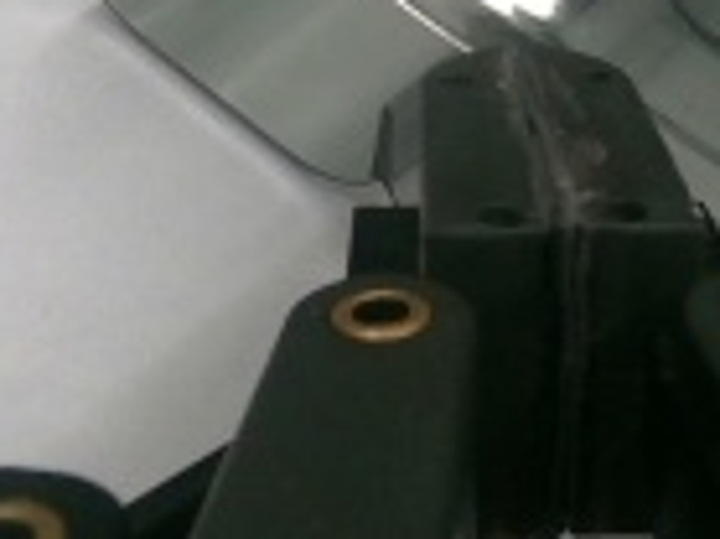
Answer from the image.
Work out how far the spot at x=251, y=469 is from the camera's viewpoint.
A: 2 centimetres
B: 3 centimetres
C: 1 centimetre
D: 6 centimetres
D
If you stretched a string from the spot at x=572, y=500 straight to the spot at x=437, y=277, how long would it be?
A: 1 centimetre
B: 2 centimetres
B
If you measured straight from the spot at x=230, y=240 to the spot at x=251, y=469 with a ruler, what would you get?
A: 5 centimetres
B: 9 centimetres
B
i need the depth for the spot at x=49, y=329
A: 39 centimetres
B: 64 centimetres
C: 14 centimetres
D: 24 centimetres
C
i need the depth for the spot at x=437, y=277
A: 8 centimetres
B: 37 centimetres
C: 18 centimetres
A
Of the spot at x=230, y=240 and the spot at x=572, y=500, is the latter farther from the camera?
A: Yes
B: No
B
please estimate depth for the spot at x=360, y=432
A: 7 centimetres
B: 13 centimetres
A
